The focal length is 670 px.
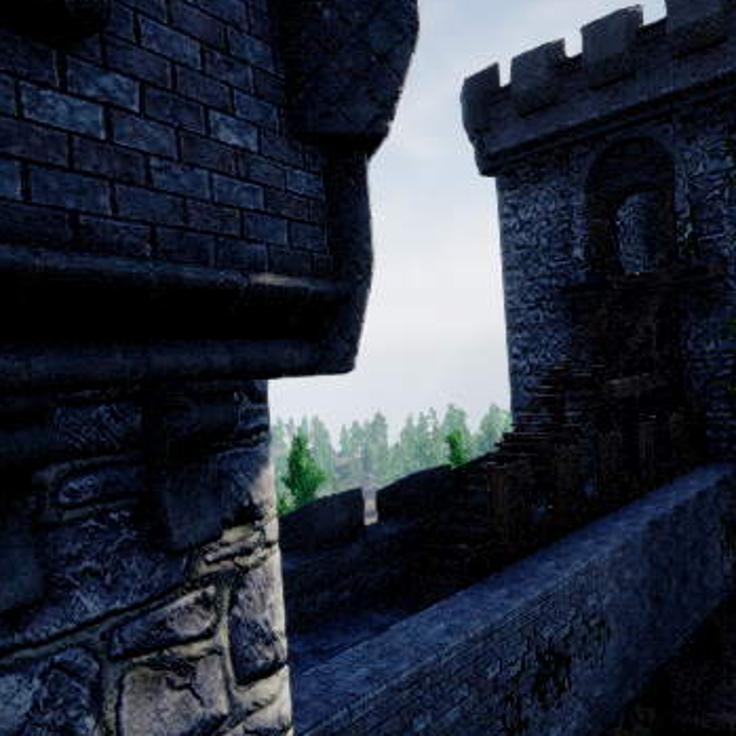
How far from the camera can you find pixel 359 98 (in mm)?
3809

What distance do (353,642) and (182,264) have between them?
927 cm

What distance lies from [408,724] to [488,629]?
1.77 metres

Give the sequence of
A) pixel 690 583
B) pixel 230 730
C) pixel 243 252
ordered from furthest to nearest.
pixel 690 583, pixel 230 730, pixel 243 252

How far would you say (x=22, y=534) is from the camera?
2700mm

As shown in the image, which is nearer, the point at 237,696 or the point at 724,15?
the point at 237,696

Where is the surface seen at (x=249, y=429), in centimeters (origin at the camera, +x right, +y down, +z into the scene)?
(-71, 37, 404)

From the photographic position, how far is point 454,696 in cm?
811

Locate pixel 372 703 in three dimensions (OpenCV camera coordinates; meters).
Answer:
(0.04, 3.52, 7.05)

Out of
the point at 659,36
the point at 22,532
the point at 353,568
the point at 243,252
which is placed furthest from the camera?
the point at 659,36

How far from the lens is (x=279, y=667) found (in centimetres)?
422

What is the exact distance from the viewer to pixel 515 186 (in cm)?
2326

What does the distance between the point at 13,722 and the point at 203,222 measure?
2.27 meters

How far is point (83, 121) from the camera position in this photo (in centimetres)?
263

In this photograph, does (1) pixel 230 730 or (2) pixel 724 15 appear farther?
(2) pixel 724 15

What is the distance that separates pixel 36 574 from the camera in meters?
2.69

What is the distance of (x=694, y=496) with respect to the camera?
15031 mm

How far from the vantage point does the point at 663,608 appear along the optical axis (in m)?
13.3

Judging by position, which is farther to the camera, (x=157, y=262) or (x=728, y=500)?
(x=728, y=500)

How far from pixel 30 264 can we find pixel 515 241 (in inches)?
884

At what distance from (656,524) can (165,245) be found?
1273 centimetres

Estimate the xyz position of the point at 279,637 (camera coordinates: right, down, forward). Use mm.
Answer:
(-561, 1707, 4257)

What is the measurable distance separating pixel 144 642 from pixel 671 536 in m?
13.0
